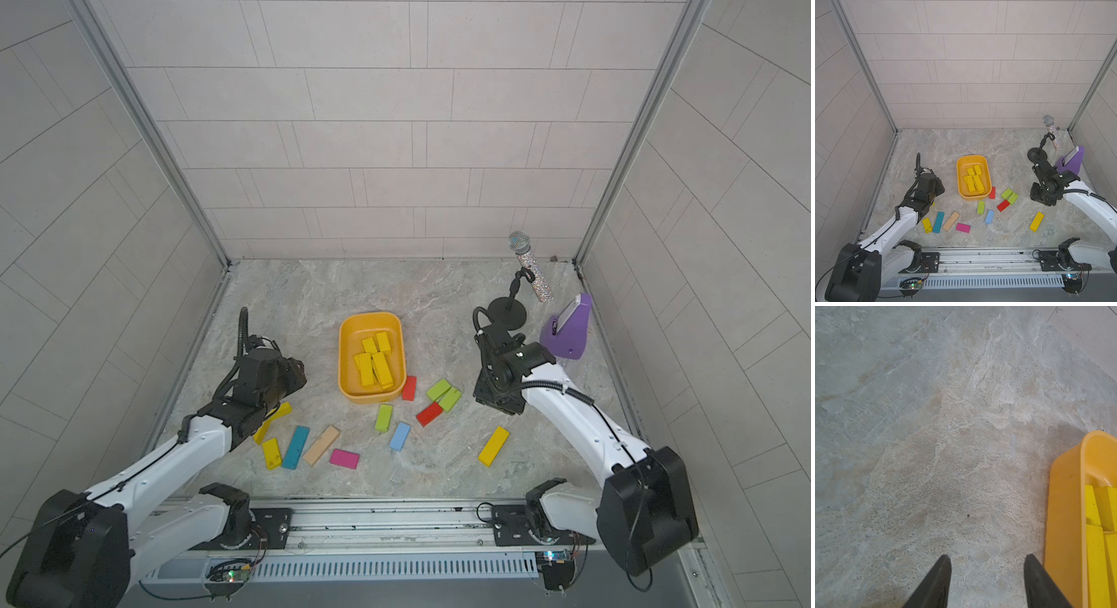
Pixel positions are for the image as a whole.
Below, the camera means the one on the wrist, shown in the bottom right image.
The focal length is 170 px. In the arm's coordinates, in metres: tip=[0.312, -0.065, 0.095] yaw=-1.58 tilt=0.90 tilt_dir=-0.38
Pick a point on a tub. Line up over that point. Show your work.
Tub: at (1064, 515)
Spot straight below the gripper: (954, 547)
Gap right in the image ~ 0.112 m
Gap up in the image ~ 0.028 m
Image right, in the arm's axes = (cos(yaw), sin(yaw)) = (cos(-1.58), sin(-1.58)) = (-0.009, -1.000)
Image up, in the arm's axes = (-sin(yaw), cos(yaw)) = (1.000, -0.009)
Move = gap right * image right + gap up * image up = 0.112 * (-0.009, -1.000) + 0.028 * (1.000, -0.009) = (0.027, -0.112) m
New position = tip + move = (0.312, -0.065) + (0.027, -0.112) = (0.339, -0.177) m
Length of the move = sqrt(0.027**2 + (-0.112)**2) = 0.115 m
Lined up before the move (within 0.02 m)? 0.115 >= 0.02, so no
